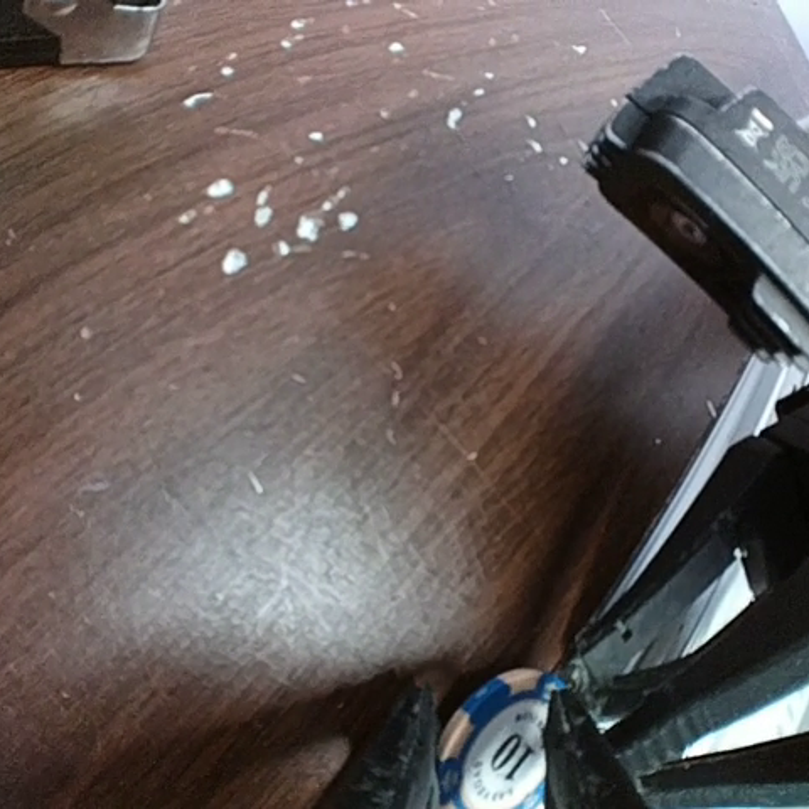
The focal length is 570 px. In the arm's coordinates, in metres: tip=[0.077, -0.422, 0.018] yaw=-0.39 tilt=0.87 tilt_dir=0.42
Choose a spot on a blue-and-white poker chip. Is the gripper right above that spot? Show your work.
Blue-and-white poker chip: pixel (501, 742)
Going straight down, the gripper lands at: (474, 707)
Gap right in the image ≈ 0.007 m
Gap up in the image ≈ -0.010 m
Image right, in the arm's axes = (cos(yaw), sin(yaw)) = (cos(-0.39), sin(-0.39)) = (0.925, -0.380)
Image up, in the arm's axes = (-sin(yaw), cos(yaw)) = (0.380, 0.925)
Move = gap right × image right + gap up × image up = 0.007 × (0.925, -0.380) + (-0.010) × (0.380, 0.925) = (0.003, -0.012) m
New position = tip + move = (0.077, -0.422) + (0.003, -0.012) = (0.080, -0.434) m
Distance to move = √(0.003² + (-0.012)²) = 0.012 m
Lined up (within 0.02 m)? 0.012 < 0.02, so yes
